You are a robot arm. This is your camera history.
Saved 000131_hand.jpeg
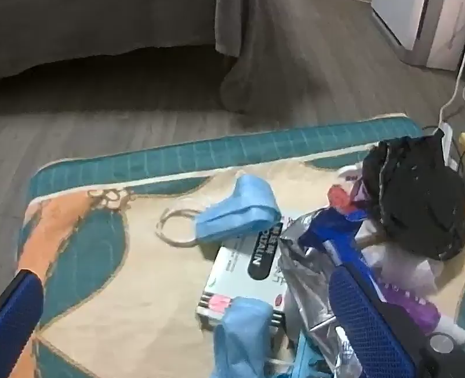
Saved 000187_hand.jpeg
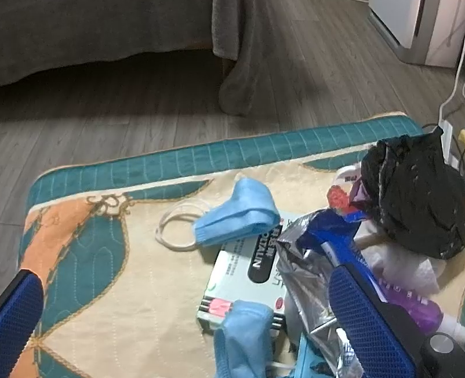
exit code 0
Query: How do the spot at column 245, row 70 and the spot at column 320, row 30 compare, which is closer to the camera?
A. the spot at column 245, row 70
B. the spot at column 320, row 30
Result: A
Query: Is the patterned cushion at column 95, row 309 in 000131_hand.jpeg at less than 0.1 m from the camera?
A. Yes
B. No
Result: B
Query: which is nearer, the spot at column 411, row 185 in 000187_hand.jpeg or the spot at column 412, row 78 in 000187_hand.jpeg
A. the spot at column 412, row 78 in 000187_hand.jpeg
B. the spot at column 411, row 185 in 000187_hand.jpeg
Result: B
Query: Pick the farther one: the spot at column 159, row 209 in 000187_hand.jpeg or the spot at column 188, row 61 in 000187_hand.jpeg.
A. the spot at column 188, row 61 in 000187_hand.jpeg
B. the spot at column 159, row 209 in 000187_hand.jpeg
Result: A
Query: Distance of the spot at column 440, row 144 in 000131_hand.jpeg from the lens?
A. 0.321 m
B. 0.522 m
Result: A
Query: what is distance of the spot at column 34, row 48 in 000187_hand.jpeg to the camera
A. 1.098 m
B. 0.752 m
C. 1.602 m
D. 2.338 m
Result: B
